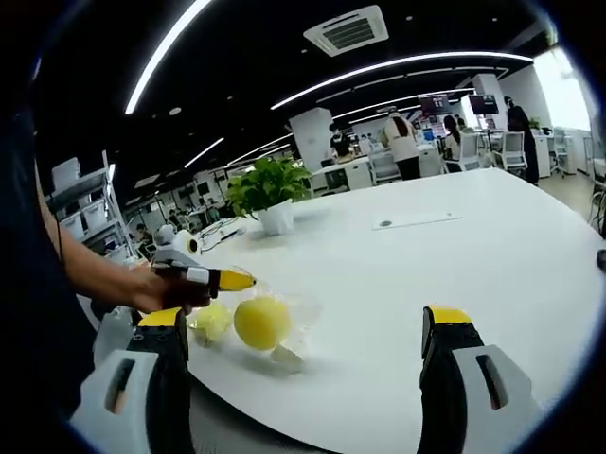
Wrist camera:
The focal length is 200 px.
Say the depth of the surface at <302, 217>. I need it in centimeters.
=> 100.0 centimeters
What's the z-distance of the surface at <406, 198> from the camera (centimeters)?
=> 75.3 centimeters
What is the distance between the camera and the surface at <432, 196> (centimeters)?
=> 67.6 centimeters
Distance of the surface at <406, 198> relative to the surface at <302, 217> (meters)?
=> 0.507 meters
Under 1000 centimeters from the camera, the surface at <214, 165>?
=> yes
